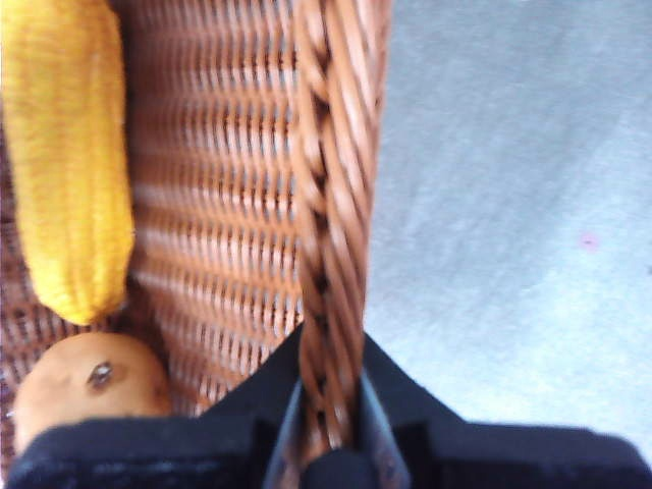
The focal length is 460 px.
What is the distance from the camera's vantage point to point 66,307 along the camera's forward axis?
0.195 metres

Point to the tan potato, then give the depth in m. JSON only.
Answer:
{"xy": [90, 384], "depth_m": 0.183}

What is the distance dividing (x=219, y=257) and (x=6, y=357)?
0.117m

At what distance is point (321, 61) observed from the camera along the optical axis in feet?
0.283

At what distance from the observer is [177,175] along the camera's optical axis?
19.6 centimetres

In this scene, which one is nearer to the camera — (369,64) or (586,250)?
(369,64)

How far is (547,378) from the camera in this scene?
28.4 cm

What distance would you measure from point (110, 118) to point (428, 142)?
6.59 inches

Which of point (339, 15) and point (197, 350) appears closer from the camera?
point (339, 15)

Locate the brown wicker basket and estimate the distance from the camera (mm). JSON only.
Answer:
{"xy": [332, 203], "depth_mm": 89}

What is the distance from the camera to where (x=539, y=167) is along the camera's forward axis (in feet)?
0.860

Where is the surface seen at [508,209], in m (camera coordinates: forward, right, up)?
(0.269, 0.102, 0.020)

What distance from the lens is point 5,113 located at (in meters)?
0.172

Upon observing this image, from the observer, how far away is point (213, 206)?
18.8cm

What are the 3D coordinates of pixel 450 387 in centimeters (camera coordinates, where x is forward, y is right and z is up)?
(29.5, 7.5, -9.3)

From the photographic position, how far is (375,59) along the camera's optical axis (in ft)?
0.273

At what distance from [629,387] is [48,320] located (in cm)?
32.2

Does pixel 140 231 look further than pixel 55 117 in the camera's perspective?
Yes

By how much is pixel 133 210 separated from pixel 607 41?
0.257m

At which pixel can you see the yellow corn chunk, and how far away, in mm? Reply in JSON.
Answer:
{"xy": [64, 153], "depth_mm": 180}
